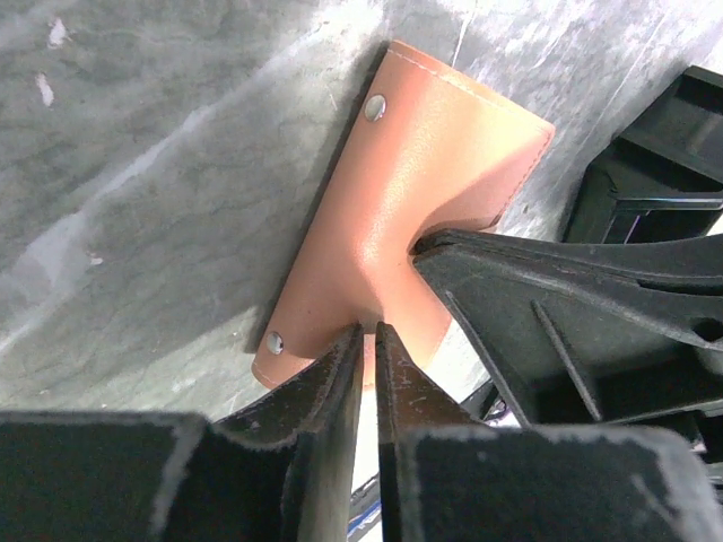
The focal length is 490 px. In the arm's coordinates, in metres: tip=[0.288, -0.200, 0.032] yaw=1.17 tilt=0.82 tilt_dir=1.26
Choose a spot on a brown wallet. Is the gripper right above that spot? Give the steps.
Brown wallet: pixel (423, 169)
Going straight down, the gripper lands at: (310, 286)
Gap right in the picture ≈ 0.024 m
Gap up in the picture ≈ 0.047 m
Picture right, in the arm's axes = (cos(yaw), sin(yaw)) = (cos(1.17), sin(1.17)) = (0.390, 0.921)
Picture up, in the arm's axes = (-sin(yaw), cos(yaw)) = (-0.921, 0.390)
Move = gap right × picture right + gap up × picture up = 0.024 × (0.390, 0.921) + 0.047 × (-0.921, 0.390) = (-0.034, 0.040) m
New position = tip + move = (0.288, -0.200) + (-0.034, 0.040) = (0.254, -0.160) m
Length of the move = √((-0.034)² + 0.040²) = 0.052 m
Lined up (within 0.02 m)? 0.052 ≥ 0.02, so no
